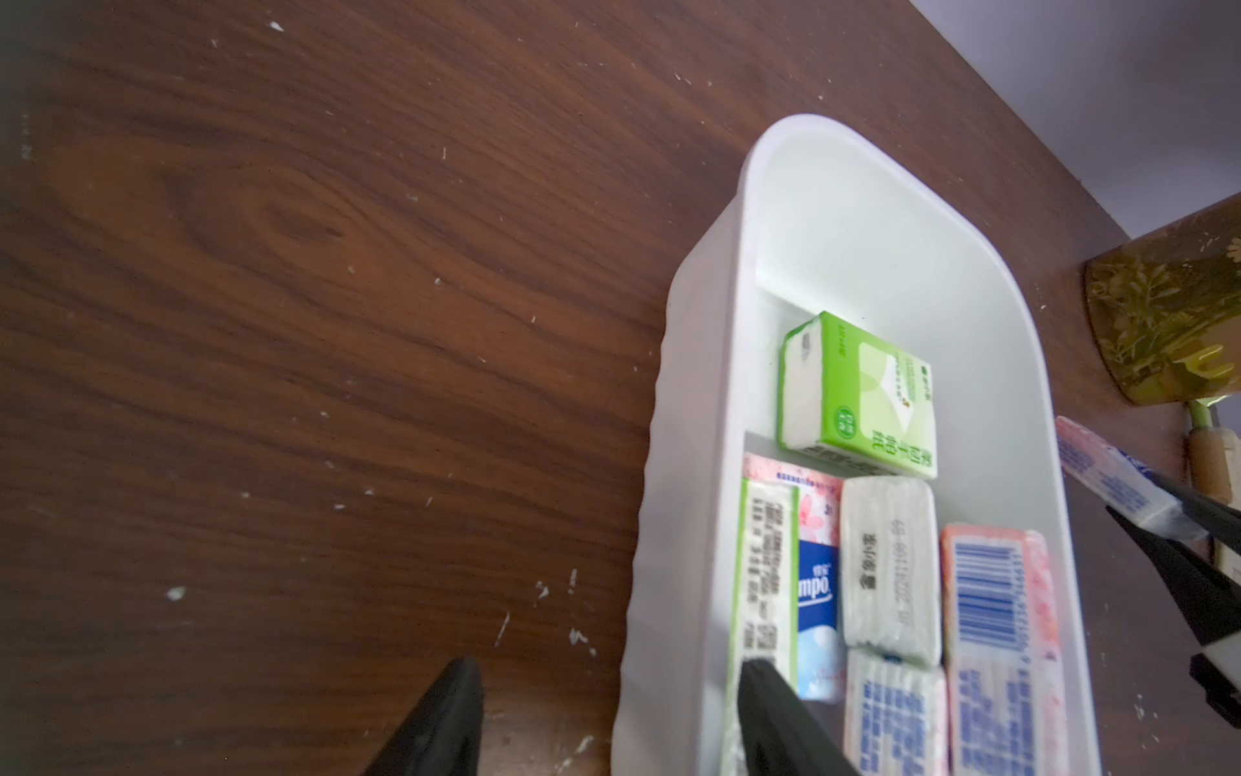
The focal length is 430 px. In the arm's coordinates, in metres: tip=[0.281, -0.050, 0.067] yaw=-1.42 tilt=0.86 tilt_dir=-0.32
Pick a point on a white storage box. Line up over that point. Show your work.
White storage box: at (873, 222)
Where the gripper would land: (546, 630)
Error right in the picture ~ 0.108 m
Error up in the picture ~ 0.140 m
Picture right, in the arm's axes = (cos(yaw), sin(yaw)) = (cos(-1.42), sin(-1.42)) = (0.150, -0.989)
Picture up, in the arm's axes = (-sin(yaw), cos(yaw)) = (0.989, 0.150)
Move = error right * picture right + error up * picture up = 0.108 * (0.150, -0.989) + 0.140 * (0.989, 0.150) = (0.155, -0.086) m
New position = tip + move = (0.281, -0.050) + (0.155, -0.086) = (0.436, -0.136) m
Length of the move = sqrt(0.155**2 + (-0.086)**2) = 0.177 m
Lined up to begin with (within 0.02 m)? 0.177 >= 0.02, so no
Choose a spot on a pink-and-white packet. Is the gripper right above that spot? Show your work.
Pink-and-white packet: at (1115, 484)
Where the gripper would land: (546, 630)
Error right in the picture ~ 0.324 m
Error up in the picture ~ 0.059 m
Picture right, in the arm's axes = (cos(yaw), sin(yaw)) = (cos(-1.42), sin(-1.42)) = (0.150, -0.989)
Picture up, in the arm's axes = (-sin(yaw), cos(yaw)) = (0.989, 0.150)
Move = error right * picture right + error up * picture up = 0.324 * (0.150, -0.989) + 0.059 * (0.989, 0.150) = (0.107, -0.312) m
New position = tip + move = (0.281, -0.050) + (0.107, -0.312) = (0.388, -0.362) m
Length of the move = sqrt(0.107**2 + (-0.312)**2) = 0.330 m
Lined up (within 0.02 m)? 0.330 >= 0.02, so no
